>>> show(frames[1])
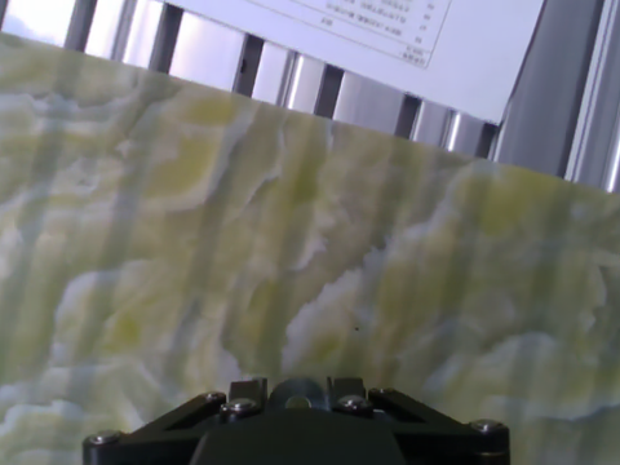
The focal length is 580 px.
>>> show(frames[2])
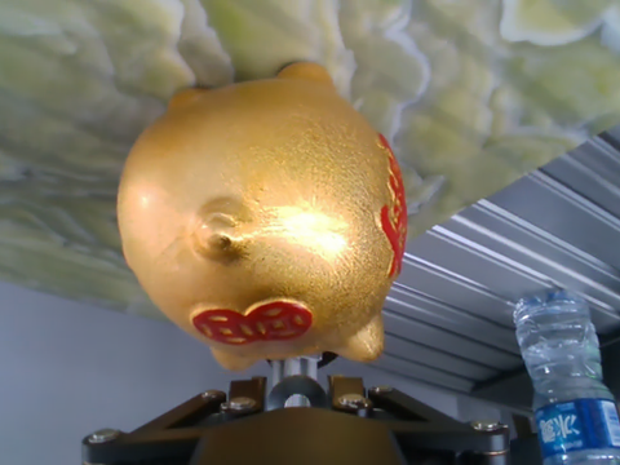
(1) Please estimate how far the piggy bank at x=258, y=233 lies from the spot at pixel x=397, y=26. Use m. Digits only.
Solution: 0.118
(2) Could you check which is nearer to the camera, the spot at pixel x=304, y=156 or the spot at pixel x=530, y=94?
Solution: spot at pixel x=304, y=156
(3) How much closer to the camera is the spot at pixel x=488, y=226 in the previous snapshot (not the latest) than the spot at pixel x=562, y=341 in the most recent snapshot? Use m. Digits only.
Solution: 0.182
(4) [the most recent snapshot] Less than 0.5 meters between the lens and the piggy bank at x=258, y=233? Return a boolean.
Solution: True
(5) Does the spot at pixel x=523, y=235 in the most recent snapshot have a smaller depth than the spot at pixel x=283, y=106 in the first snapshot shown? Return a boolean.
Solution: False
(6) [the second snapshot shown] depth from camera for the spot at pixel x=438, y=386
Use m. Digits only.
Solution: 0.699
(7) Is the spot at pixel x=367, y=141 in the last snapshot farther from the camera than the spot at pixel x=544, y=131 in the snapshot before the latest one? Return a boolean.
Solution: False
